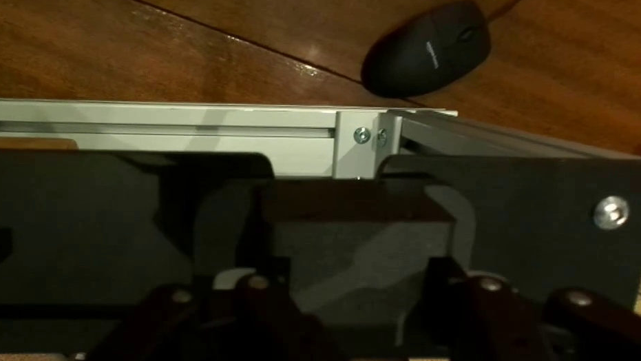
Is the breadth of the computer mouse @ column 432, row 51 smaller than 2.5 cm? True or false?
False.
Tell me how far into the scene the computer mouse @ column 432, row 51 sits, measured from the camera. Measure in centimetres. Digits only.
40.8
